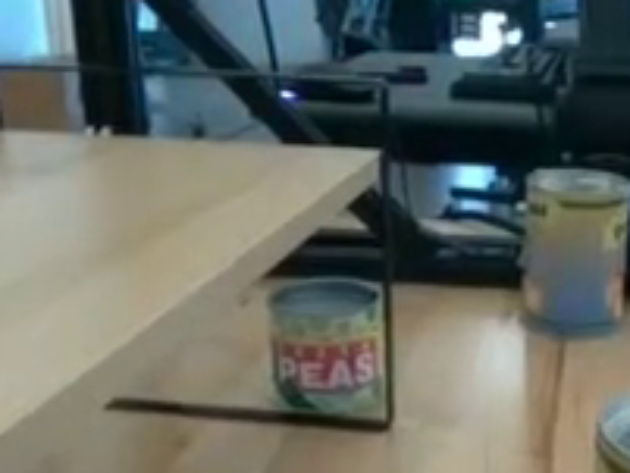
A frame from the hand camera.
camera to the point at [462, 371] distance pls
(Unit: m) Approx. 0.603 m
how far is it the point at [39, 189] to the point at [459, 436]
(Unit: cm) Approx. 23.7 cm
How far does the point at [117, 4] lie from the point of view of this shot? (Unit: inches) Approx. 30.9 in
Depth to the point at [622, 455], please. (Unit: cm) Approx. 29.5 cm
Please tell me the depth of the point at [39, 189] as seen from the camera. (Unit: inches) Approx. 16.6 in
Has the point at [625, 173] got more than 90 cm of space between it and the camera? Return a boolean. False
